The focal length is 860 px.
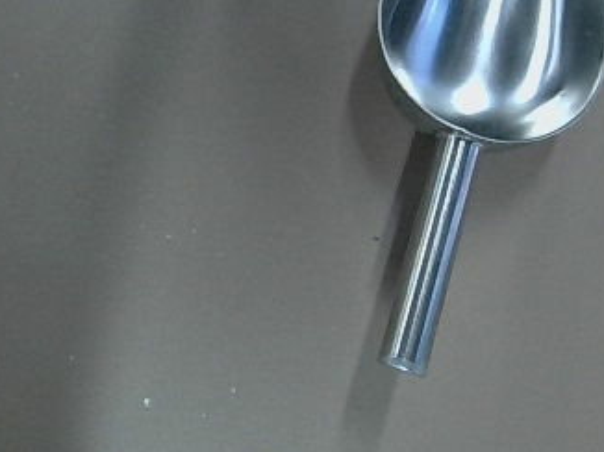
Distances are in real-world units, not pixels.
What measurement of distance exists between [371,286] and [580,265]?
0.315 ft

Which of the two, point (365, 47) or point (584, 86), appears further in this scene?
point (365, 47)

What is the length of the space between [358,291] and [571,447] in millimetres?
118

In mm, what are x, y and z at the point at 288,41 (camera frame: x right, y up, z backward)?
(-6, 82, -376)

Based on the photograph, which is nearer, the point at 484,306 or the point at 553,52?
the point at 553,52

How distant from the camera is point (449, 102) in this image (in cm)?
35.5

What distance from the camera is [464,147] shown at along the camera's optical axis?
0.338 metres

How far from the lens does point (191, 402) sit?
37.0 centimetres

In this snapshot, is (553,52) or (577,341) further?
(577,341)

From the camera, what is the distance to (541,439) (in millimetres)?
388

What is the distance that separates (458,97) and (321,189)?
7.1cm

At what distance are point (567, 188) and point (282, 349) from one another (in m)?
0.147

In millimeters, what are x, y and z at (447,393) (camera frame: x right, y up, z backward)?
(64, -74, -383)

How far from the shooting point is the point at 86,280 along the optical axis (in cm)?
36.4

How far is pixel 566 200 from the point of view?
1.280 feet

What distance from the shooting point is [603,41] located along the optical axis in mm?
353

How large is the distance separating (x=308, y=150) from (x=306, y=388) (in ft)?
0.339

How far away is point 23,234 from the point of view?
0.361 metres

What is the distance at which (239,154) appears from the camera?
1.223 feet

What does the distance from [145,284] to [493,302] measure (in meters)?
0.154

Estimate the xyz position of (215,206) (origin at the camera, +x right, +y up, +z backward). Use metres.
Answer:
(-0.038, 0.009, -0.371)
